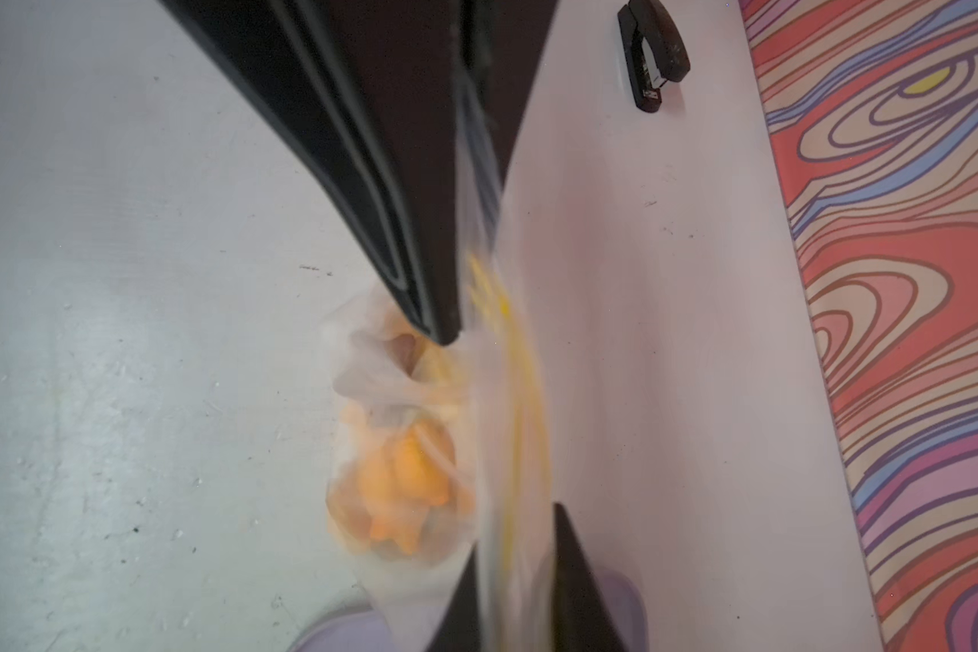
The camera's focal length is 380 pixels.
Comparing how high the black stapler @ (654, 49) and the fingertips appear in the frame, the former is higher.
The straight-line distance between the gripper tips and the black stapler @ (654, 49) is 39.9 cm.
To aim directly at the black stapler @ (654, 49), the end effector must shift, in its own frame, up.
